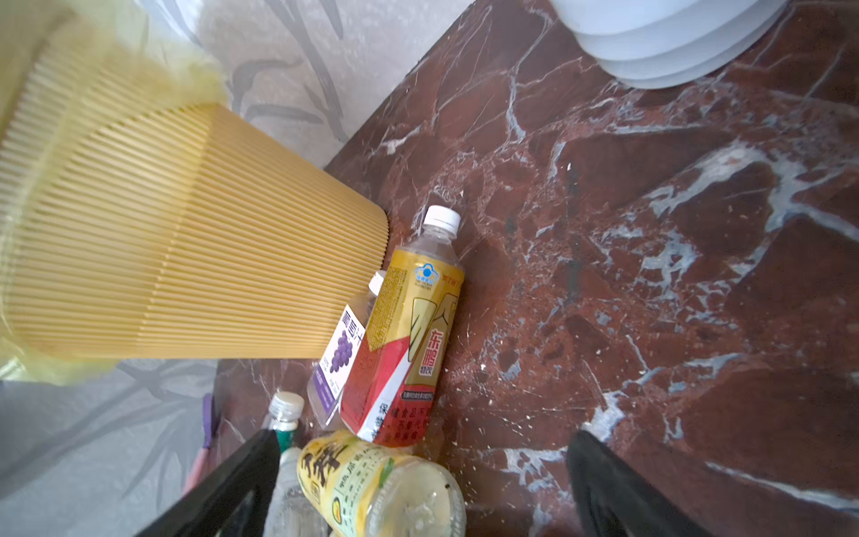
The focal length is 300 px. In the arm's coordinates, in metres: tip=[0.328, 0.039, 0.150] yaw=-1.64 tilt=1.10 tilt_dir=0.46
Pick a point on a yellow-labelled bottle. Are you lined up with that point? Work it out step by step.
Yellow-labelled bottle: pixel (380, 493)
Where the gripper would land if it went straight down: (574, 426)
Offset right in the image: about -0.087 m
Offset up in the image: about -0.032 m
Image right, in the arm's axes = (cos(yaw), sin(yaw)) = (cos(-1.64), sin(-1.64)) = (-0.069, -0.998)
Image up, in the arm's axes = (-sin(yaw), cos(yaw)) = (0.998, -0.069)
Move = offset right * image right + offset up * image up = -0.087 * (-0.069, -0.998) + (-0.032) * (0.998, -0.069) = (-0.026, 0.089) m
New position = tip + move = (0.328, 0.039) + (-0.026, 0.089) = (0.302, 0.128) m
Distance to move = sqrt((-0.026)^2 + 0.089^2) = 0.093 m
Lined up (within 0.02 m)? 0.093 >= 0.02, so no
